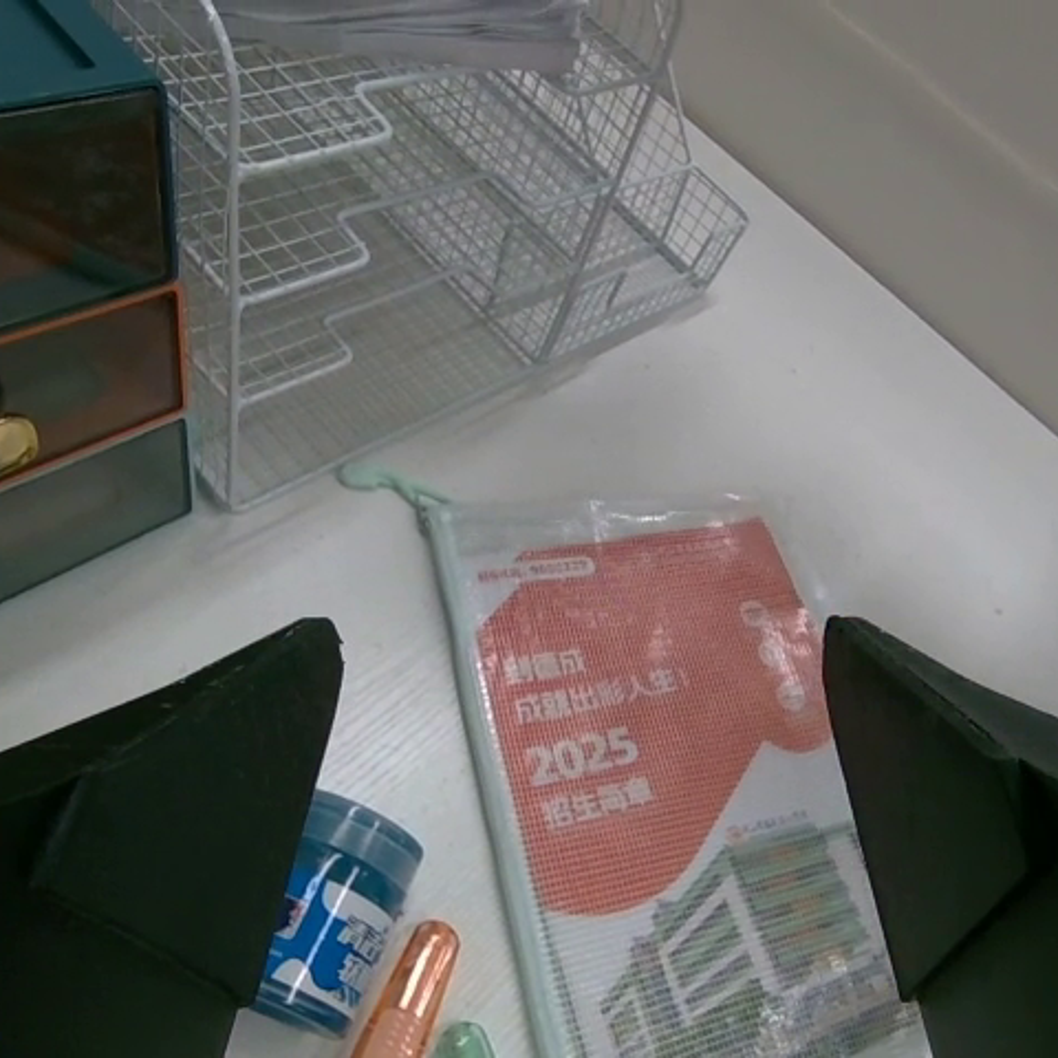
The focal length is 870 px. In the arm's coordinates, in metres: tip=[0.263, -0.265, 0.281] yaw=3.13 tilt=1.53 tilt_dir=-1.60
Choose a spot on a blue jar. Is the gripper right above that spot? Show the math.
Blue jar: pixel (353, 865)
Going straight down, the gripper lands at: (398, 925)
Error right in the picture: about -0.021 m
Error up in the picture: about 0.015 m
Picture right, in the arm's axes = (cos(yaw), sin(yaw)) = (cos(3.13), sin(3.13)) = (-1.000, 0.012)
Picture up, in the arm's axes = (-sin(yaw), cos(yaw)) = (-0.012, -1.000)
Move = error right * picture right + error up * picture up = -0.021 * (-1.000, 0.012) + 0.015 * (-0.012, -1.000) = (0.021, -0.015) m
Goal = tip + move = (0.263, -0.265) + (0.021, -0.015) = (0.284, -0.280) m
Length of the move = sqrt(0.021^2 + (-0.015)^2) = 0.026 m
Lined up (within 0.02 m)? 0.026 >= 0.02, so no
